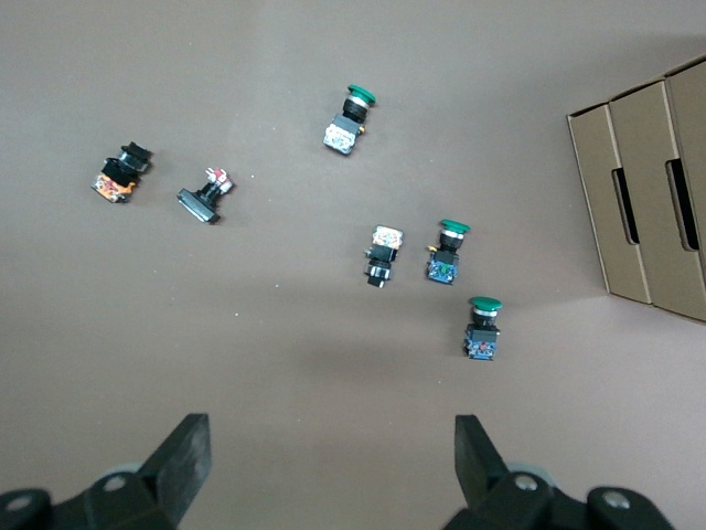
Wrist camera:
Seen from the camera, pixel (268,379) lies at a depth of 581mm.
Along the camera's viewing axis, pixel (150,107) is 536mm out.
The range from the camera to pixel (386,459) is 597mm.
Pixel (310,412) has a depth from the camera of 587mm.
